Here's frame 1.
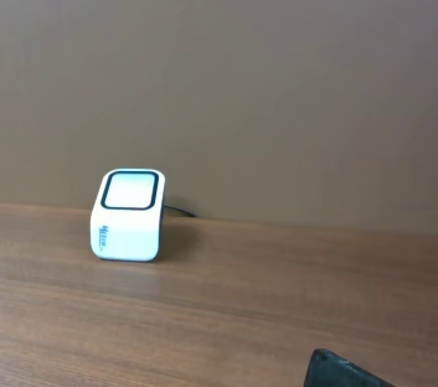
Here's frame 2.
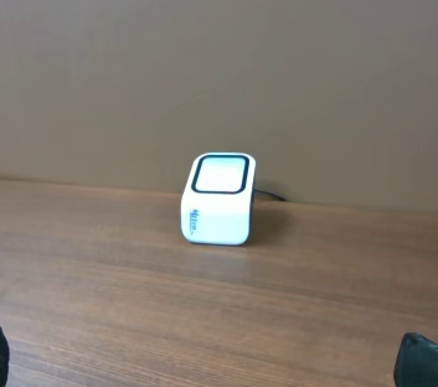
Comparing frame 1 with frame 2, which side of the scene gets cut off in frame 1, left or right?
Left
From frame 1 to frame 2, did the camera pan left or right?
Left
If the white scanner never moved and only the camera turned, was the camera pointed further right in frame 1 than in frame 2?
Yes
